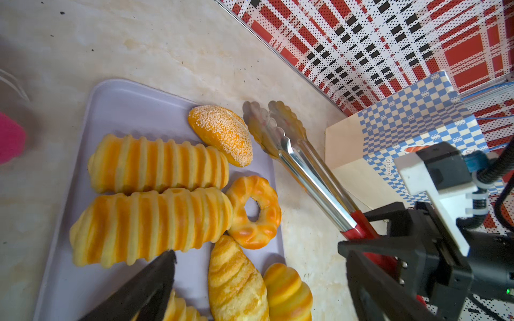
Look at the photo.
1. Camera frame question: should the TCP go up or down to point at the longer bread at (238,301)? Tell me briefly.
Down, in the camera frame.
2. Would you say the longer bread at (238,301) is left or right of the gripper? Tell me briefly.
I'd say left.
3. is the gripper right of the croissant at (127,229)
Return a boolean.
True
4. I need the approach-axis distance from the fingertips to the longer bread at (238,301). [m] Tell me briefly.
0.052 m in the pointing direction.
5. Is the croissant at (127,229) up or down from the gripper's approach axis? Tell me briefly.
Shift down.
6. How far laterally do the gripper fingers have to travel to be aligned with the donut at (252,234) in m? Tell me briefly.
Around 0.009 m left.
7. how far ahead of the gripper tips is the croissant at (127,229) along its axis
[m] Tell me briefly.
Something like 0.052 m.
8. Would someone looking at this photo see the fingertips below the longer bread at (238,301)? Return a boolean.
False.
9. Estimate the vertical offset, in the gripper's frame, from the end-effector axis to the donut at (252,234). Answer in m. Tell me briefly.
It's 0.118 m down in the gripper's frame.
